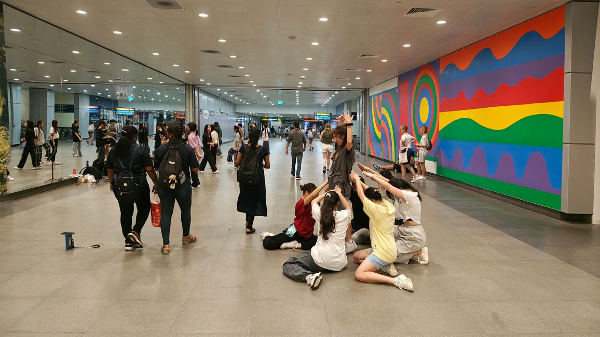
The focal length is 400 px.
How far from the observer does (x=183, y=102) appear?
2398 cm

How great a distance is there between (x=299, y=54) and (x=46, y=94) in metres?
7.31

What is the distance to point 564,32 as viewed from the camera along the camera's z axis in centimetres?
738

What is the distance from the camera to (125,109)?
50.1ft

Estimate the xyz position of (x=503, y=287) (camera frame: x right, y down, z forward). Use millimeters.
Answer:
(2080, 1216, 4105)

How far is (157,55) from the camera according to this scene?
13883 millimetres

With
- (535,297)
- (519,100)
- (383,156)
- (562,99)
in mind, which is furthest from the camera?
(383,156)

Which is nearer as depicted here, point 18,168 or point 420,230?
point 420,230

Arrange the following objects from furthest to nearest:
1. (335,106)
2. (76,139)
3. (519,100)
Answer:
(335,106), (76,139), (519,100)

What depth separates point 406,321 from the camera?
333 cm

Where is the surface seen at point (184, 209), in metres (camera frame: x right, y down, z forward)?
(-1.52, 0.54, 5.28)

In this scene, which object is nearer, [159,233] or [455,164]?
[159,233]

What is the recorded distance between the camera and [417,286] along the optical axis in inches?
162

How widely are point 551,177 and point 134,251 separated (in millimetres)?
7465

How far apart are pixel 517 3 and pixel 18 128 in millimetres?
10687

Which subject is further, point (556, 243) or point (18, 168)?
point (18, 168)

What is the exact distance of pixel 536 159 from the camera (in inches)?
322

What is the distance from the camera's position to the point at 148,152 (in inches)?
210

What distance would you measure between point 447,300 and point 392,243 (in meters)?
0.75

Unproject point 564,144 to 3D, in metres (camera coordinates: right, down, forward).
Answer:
(4.81, -0.44, 7.31)

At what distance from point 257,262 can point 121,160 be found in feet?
6.90

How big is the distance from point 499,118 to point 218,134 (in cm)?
1464

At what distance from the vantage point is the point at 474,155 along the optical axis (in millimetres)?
10914
